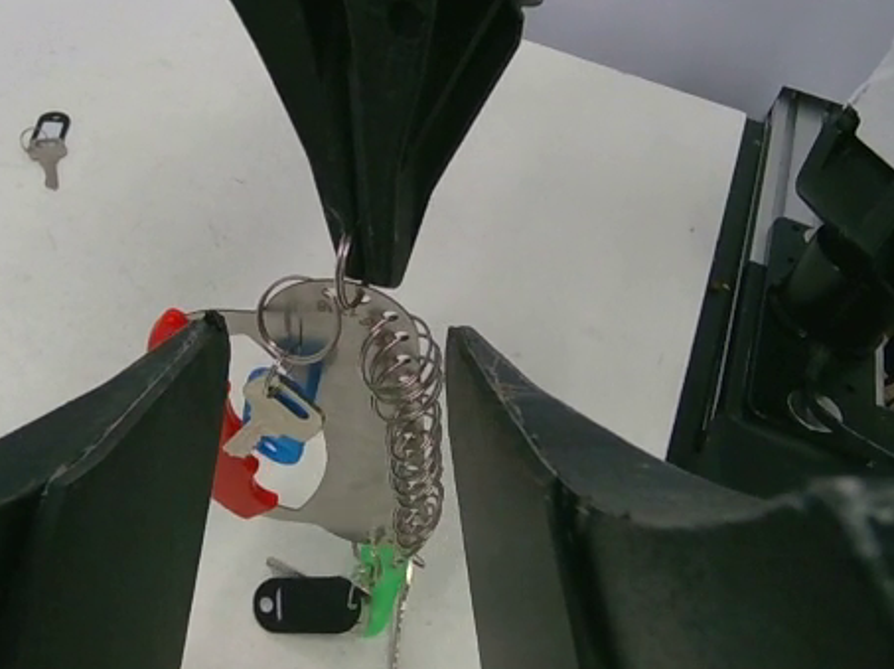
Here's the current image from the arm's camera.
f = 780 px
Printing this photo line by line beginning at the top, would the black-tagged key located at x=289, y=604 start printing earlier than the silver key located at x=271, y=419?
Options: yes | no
no
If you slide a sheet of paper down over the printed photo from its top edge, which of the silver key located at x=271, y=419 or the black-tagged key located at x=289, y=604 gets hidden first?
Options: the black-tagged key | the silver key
the silver key
